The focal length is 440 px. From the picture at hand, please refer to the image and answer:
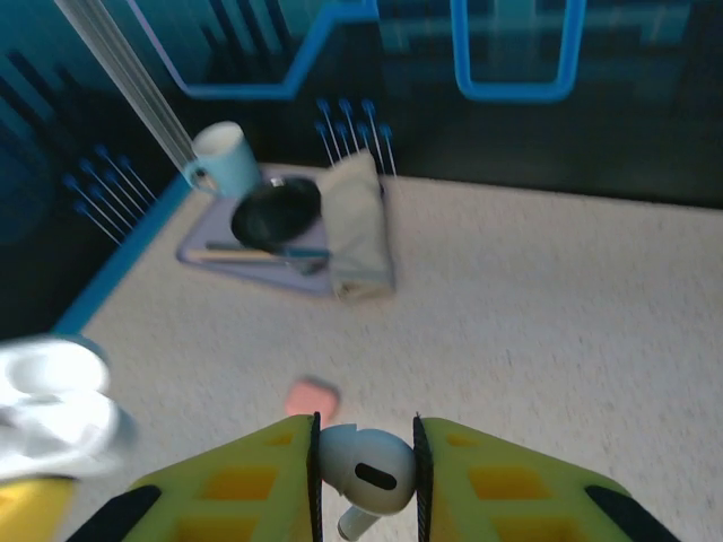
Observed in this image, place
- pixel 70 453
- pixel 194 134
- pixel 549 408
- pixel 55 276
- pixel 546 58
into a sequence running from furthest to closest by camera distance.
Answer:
pixel 194 134 > pixel 55 276 > pixel 546 58 > pixel 549 408 > pixel 70 453

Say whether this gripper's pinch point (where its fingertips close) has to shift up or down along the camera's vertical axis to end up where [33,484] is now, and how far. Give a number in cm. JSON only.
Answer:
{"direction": "down", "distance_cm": 3.4}

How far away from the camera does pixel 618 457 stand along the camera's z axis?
40.7cm

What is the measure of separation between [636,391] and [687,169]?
0.911 feet

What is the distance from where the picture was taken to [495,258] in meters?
0.571

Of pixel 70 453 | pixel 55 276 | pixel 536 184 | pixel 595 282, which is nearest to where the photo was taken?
pixel 70 453

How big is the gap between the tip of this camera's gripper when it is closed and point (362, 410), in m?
0.416

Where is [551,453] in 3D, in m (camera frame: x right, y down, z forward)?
(0.182, 0.171, 0.422)

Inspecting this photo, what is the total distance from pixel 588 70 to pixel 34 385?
546mm

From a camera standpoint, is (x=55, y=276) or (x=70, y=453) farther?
(x=55, y=276)

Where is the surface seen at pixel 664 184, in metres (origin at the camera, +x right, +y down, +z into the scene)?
(0.375, -0.113, 0.544)

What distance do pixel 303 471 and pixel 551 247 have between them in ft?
1.827

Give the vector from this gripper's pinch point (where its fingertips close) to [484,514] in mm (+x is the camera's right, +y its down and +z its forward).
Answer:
(14, -4, -36)

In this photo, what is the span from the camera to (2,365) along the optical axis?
5.45 inches

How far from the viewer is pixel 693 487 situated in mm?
381

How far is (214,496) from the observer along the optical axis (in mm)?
68

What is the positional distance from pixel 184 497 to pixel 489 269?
0.537 m

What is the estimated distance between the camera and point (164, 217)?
0.805 meters

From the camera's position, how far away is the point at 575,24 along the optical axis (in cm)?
44.2

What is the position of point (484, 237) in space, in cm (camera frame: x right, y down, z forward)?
(16.3, -5.1, 59.5)

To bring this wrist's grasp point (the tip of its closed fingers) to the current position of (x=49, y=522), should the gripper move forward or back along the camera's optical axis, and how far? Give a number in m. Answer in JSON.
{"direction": "forward", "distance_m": 0.058}

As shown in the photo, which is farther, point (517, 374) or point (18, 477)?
point (517, 374)

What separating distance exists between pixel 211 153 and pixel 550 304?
21.93 inches

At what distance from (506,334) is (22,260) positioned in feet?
2.266

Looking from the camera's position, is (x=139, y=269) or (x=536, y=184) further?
(x=139, y=269)

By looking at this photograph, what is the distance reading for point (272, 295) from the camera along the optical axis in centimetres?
62.2

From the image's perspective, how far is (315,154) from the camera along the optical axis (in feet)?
2.444
